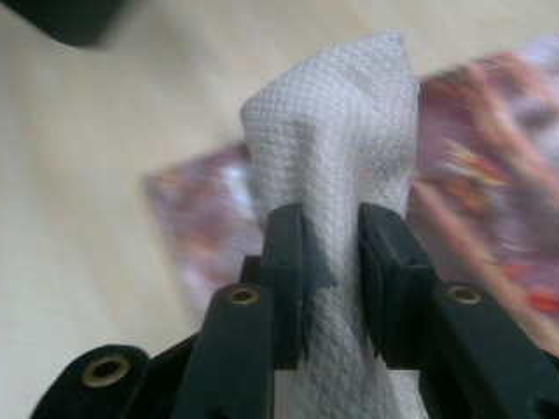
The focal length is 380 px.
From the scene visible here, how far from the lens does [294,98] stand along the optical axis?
0.090m

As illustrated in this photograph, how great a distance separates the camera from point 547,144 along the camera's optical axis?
0.139 m

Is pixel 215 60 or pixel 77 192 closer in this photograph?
pixel 77 192

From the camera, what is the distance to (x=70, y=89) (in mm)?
144

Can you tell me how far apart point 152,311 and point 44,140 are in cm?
7.3

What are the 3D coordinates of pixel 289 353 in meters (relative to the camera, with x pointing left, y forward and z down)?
(-0.002, 0.069, 0.026)

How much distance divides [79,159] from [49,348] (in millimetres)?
61

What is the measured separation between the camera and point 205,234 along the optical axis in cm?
11.5

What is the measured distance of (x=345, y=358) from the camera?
0.237 ft

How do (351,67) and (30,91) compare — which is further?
(30,91)

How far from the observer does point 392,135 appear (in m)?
0.090

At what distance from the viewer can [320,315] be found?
74 millimetres

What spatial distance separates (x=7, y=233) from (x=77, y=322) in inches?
1.48

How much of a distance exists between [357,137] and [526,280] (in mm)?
76

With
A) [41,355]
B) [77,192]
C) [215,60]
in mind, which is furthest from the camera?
[215,60]

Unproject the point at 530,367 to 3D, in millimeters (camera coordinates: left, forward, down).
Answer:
(-32, 47, 20)

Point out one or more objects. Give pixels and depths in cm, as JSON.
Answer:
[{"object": "folded white paper towel", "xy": [336, 131], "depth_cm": 8.4}]

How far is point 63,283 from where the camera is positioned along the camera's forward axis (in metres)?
0.113
